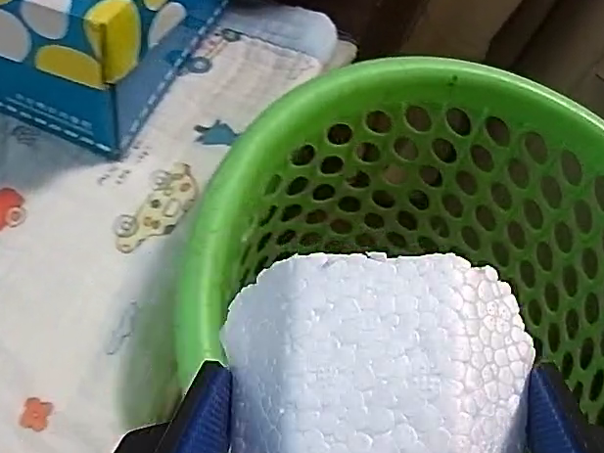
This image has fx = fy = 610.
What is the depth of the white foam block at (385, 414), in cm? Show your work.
True size ≈ 5.7 cm
Endpoints: (232, 414), (524, 414)
Apparent size = 524 - 232 = 292 px
Depth = focal length * true size / apparent size = 610 * 5.7 / 292 = 11.9 cm
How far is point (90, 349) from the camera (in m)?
0.205
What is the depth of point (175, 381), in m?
0.213
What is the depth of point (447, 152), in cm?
32.4
